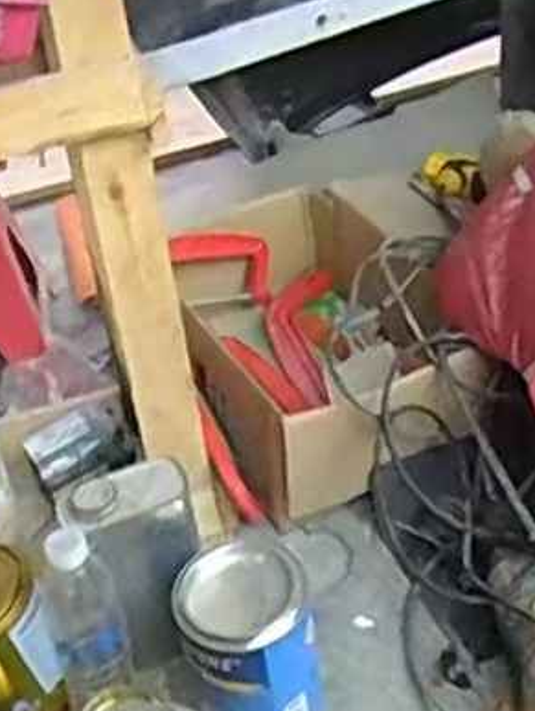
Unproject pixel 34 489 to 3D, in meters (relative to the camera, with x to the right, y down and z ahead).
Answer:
(-0.247, 0.138, 1.146)

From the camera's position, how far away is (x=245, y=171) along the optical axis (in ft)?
5.727

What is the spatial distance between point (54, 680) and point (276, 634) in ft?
0.626

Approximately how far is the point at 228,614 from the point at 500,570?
0.243m

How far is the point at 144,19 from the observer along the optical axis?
1.092m

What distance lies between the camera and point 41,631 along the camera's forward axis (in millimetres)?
876

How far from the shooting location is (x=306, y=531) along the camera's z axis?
107.4 centimetres

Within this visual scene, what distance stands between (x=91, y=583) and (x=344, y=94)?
3.596ft

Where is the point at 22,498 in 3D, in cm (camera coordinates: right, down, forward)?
(-25.7, 14.7, 114.1)

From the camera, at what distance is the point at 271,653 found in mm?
866

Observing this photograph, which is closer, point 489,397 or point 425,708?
point 425,708

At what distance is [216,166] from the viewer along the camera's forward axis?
1.784 m

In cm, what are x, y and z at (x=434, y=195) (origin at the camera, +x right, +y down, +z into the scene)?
(20.6, -19.7, 128.6)

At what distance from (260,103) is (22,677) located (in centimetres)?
97.0

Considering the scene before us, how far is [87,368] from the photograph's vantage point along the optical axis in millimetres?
1271

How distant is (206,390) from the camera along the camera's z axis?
1.153 m

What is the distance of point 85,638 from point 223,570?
119 millimetres

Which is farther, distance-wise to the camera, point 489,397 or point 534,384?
point 489,397

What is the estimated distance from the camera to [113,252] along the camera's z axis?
88.8 cm

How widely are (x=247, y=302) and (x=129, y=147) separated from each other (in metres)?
0.489
